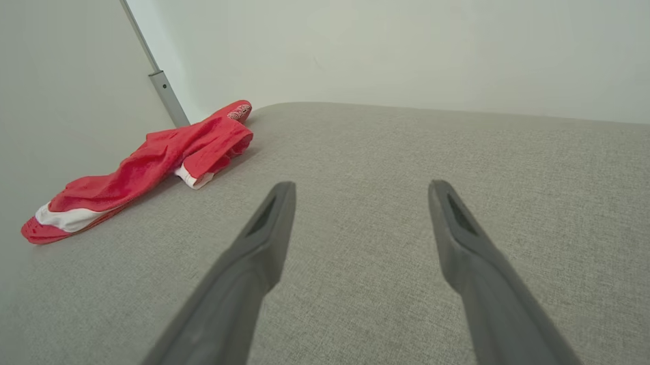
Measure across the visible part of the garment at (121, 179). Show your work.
Real size ≈ 27.3 cm
Endpoints: (37, 211), (251, 132)
Size in pixels = √((251 − 37)² + (211 − 132)²) = 228 px
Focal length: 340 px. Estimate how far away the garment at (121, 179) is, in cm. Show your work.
Depth = focal length × real size / size in pixels = 340 × 27.3 / 228 = 40.7 cm
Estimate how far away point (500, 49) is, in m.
0.507
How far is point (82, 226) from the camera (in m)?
0.354
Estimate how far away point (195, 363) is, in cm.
5.3
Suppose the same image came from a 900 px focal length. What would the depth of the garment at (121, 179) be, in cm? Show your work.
Depth = focal length × real size / size in pixels = 900 × 27.3 / 228 = 107.8 cm
